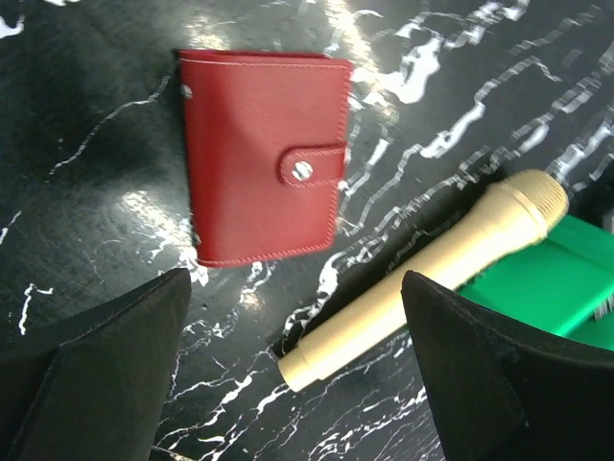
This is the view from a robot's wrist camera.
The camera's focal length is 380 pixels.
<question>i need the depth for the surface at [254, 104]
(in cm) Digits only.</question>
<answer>16.7</answer>
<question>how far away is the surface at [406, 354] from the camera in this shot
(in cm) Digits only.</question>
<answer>34.5</answer>
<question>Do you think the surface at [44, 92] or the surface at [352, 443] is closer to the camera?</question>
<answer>surface at [44, 92]</answer>
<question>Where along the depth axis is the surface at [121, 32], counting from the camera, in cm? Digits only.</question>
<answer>15.2</answer>
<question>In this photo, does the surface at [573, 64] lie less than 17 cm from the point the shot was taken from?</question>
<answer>No.</answer>
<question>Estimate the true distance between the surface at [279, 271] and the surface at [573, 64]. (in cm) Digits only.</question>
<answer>25.0</answer>
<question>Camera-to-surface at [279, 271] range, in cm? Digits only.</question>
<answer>24.2</answer>
